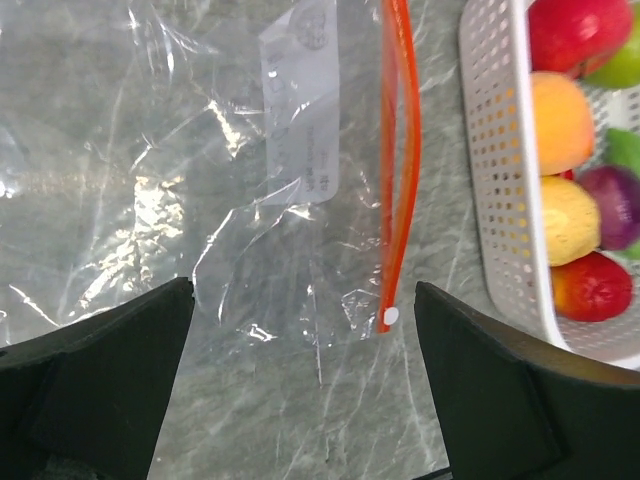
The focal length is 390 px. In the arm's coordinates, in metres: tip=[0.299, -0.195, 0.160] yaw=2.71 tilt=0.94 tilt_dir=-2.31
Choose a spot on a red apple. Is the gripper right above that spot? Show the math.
Red apple: at (576, 35)
Spot straight below the gripper: (235, 265)
Gap right in the image ~ 0.236 m
Gap up in the image ~ 0.176 m
Image right, in the arm's axes = (cos(yaw), sin(yaw)) = (cos(2.71), sin(2.71)) = (-0.908, 0.418)
Image up, in the arm's axes = (-sin(yaw), cos(yaw)) = (-0.418, -0.908)
Move = gap right * image right + gap up * image up = 0.236 * (-0.908, 0.418) + 0.176 * (-0.418, -0.908) = (-0.288, -0.061) m
Goal = tip + move = (0.299, -0.195) + (-0.288, -0.061) = (0.011, -0.256) m
Distance to move = sqrt((-0.288)**2 + (-0.061)**2) = 0.294 m
Lined up (within 0.02 m)? 0.294 >= 0.02, so no
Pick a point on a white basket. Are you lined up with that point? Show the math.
White basket: at (494, 29)
Spot straight below the gripper: (235, 265)
Gap right in the image ~ 0.168 m
Gap up in the image ~ 0.171 m
Image right, in the arm's axes = (cos(yaw), sin(yaw)) = (cos(2.71), sin(2.71)) = (-0.908, 0.418)
Image up, in the arm's axes = (-sin(yaw), cos(yaw)) = (-0.418, -0.908)
Move = gap right * image right + gap up * image up = 0.168 * (-0.908, 0.418) + 0.171 * (-0.418, -0.908) = (-0.224, -0.085) m
Goal = tip + move = (0.299, -0.195) + (-0.224, -0.085) = (0.075, -0.280) m
Distance to move = sqrt((-0.224)**2 + (-0.085)**2) = 0.240 m
Lined up (within 0.02 m)? 0.240 >= 0.02, so no
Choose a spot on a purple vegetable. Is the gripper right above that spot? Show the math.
Purple vegetable: at (612, 185)
Spot straight below the gripper: (235, 265)
Gap right in the image ~ 0.298 m
Gap up in the image ~ 0.068 m
Image right, in the arm's axes = (cos(yaw), sin(yaw)) = (cos(2.71), sin(2.71)) = (-0.908, 0.418)
Image up, in the arm's axes = (-sin(yaw), cos(yaw)) = (-0.418, -0.908)
Move = gap right * image right + gap up * image up = 0.298 * (-0.908, 0.418) + 0.068 * (-0.418, -0.908) = (-0.299, 0.063) m
Goal = tip + move = (0.299, -0.195) + (-0.299, 0.063) = (0.000, -0.132) m
Distance to move = sqrt((-0.299)**2 + 0.063**2) = 0.306 m
Lined up (within 0.02 m)? 0.306 >= 0.02, so no
